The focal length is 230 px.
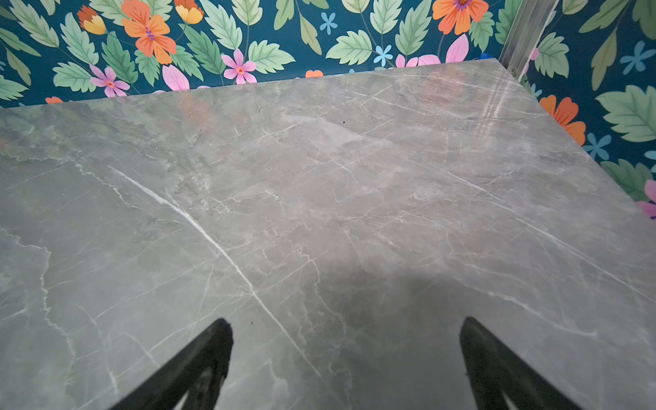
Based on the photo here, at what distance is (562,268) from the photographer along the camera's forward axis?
17.4cm

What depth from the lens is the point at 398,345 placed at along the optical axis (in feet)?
0.501

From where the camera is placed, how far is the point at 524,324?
0.154 m

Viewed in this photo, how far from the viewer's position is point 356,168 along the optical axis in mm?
253

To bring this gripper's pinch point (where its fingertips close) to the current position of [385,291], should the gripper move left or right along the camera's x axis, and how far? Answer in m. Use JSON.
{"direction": "right", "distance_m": 0.035}

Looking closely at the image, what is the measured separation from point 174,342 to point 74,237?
0.541ft

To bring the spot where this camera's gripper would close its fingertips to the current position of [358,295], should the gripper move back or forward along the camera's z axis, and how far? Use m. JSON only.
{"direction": "forward", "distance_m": 0.079}

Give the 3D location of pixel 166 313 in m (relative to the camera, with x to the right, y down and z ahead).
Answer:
(-0.132, 0.083, 0.174)

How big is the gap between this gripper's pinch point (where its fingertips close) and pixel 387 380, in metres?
0.079

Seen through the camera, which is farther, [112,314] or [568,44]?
[568,44]

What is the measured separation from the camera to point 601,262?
0.175 meters

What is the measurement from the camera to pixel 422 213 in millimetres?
212

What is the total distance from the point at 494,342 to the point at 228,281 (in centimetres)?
18.1

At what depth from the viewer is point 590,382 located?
133 mm

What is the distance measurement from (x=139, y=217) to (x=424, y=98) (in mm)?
372

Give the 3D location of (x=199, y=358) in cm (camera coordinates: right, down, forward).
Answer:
(-4.9, 5.2, 8.0)

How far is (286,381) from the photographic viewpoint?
14.5cm

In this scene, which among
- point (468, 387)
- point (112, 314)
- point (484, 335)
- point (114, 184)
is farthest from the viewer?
point (114, 184)

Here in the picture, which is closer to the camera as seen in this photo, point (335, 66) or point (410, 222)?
point (410, 222)

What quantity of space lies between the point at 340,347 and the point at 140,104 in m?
0.466

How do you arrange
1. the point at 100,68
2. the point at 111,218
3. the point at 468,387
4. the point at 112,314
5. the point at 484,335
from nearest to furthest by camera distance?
the point at 484,335 → the point at 468,387 → the point at 112,314 → the point at 111,218 → the point at 100,68

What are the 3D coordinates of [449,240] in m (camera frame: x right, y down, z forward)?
(0.092, 0.034, 0.194)

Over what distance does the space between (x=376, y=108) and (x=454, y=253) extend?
21.6cm

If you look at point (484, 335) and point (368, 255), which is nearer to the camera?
point (484, 335)

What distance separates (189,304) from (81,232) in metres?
0.155

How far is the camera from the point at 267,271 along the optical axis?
0.621 feet

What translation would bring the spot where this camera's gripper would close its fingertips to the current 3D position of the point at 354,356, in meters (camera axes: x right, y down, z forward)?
(0.010, 0.047, 0.056)
